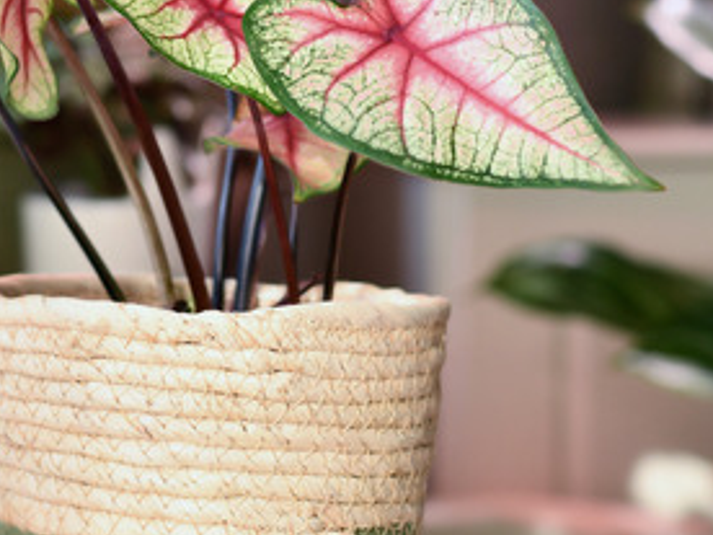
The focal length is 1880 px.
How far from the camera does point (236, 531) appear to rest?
546mm

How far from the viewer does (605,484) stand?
1.79m

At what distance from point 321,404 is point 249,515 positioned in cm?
4

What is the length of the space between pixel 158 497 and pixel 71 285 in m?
0.13

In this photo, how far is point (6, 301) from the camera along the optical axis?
56cm

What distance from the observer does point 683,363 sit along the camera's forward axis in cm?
149

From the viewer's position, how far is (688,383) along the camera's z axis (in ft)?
4.94

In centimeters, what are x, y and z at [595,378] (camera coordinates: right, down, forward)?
(23, 11, 178)

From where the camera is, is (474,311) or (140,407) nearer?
(140,407)

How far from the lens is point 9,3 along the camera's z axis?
0.53 meters

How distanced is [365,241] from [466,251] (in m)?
0.29

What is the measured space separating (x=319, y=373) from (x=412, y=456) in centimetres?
5

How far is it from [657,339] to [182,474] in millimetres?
932

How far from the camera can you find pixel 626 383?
1.78m

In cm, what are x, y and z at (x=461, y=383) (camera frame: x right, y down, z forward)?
(10, 11, 176)

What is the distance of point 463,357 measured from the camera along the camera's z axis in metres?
1.75

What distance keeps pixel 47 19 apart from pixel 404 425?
16 centimetres

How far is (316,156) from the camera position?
0.59 m

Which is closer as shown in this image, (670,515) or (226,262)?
(226,262)

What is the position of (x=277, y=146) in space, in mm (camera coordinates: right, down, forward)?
(-25, -38, 596)

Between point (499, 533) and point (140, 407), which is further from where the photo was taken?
point (499, 533)
